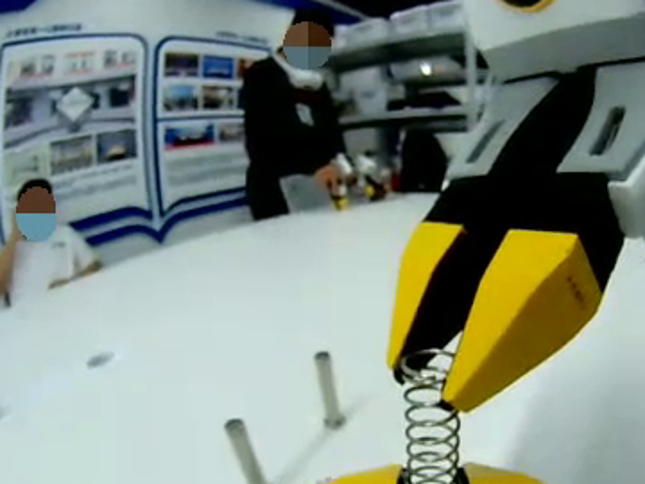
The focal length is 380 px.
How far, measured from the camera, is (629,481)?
5.27 inches

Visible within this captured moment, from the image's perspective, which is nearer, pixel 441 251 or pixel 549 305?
pixel 549 305

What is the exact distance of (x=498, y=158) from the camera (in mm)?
114

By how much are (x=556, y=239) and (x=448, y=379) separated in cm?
4.2

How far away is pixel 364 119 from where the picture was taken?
249.7 cm

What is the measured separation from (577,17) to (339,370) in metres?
0.316

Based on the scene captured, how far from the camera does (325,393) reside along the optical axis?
0.810 ft

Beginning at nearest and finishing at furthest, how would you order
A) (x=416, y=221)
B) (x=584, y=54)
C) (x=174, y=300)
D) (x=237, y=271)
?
(x=584, y=54)
(x=174, y=300)
(x=237, y=271)
(x=416, y=221)

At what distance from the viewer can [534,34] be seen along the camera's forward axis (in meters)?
0.109

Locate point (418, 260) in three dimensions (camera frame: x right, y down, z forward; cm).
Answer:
(2.9, 0.6, 11.1)

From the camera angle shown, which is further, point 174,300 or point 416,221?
point 416,221

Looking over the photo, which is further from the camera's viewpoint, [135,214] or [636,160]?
[135,214]

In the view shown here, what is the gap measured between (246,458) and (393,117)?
94.56 inches

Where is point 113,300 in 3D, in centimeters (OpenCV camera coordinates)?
(-39.7, 9.1, 62.8)

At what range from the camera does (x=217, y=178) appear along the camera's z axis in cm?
250.3

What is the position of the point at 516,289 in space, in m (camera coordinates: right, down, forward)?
(0.042, 0.010, 0.075)

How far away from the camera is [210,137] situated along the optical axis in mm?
2421

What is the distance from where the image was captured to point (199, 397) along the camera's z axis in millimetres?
311

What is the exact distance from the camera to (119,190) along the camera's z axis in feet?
6.505

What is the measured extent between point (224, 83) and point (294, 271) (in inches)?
86.88

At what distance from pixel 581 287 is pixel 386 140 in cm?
317.5

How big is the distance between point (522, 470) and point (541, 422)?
0.052 meters

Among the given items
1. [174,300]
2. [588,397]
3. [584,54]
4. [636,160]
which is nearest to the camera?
[636,160]
